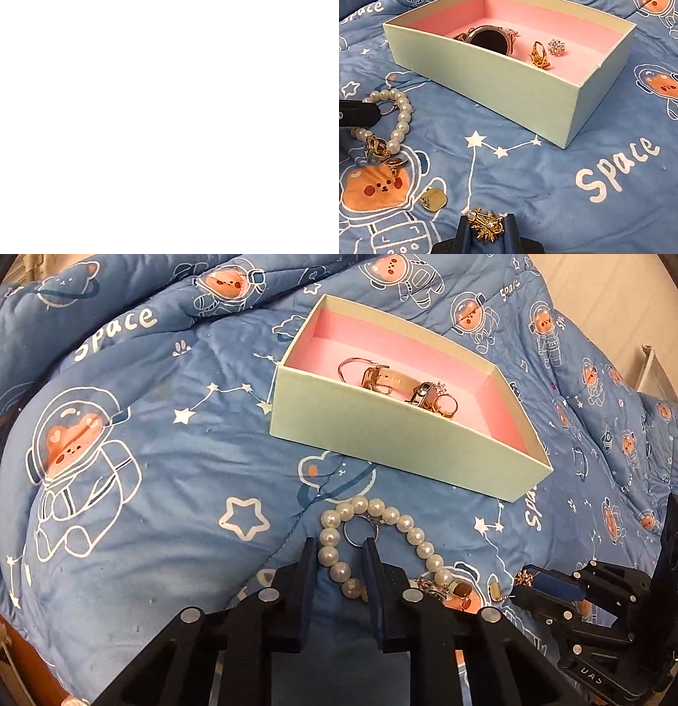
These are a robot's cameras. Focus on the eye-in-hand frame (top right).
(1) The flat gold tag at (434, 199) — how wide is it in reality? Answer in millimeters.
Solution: 15 mm
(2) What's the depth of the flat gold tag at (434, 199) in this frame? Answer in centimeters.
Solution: 13.1 cm
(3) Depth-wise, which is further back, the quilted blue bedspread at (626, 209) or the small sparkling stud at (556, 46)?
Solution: the small sparkling stud
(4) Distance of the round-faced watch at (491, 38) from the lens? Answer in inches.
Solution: 7.3 in
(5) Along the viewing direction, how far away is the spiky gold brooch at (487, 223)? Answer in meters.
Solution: 0.119 m
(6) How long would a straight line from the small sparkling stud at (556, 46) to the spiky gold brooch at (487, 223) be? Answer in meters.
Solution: 0.183 m
